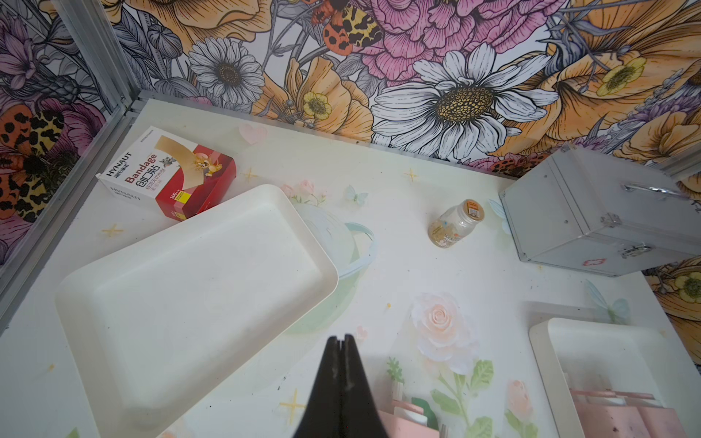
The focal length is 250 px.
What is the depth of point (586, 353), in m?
0.435
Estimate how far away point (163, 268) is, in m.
0.325
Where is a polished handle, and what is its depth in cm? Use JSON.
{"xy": [631, 186], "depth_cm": 42.3}
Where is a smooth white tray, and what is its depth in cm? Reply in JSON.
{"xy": [624, 354], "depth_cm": 45.5}
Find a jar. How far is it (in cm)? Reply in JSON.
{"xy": [456, 222], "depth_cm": 41.1}
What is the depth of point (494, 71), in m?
0.431
